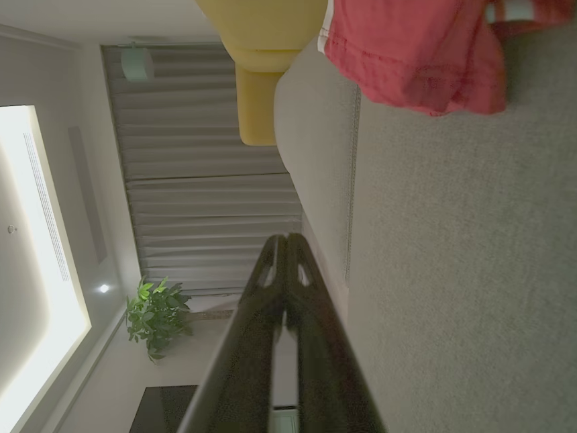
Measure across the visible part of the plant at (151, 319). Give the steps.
Actual size ~ 60.2 cm
Edge pixels: (127, 321), (185, 318)
Size in the image = sqrt((185 - 127)**2 + (321 - 318)**2) = 58 px
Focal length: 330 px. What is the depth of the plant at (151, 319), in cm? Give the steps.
Depth = focal length * actual size / size in the image = 330 * 60.2 / 58 = 342.5 cm
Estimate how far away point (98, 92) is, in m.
3.40
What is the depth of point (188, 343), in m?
3.54
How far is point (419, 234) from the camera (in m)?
0.23
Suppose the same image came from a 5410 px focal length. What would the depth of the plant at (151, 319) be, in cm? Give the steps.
Depth = focal length * actual size / size in the image = 5410 * 60.2 / 58 = 5615.2 cm
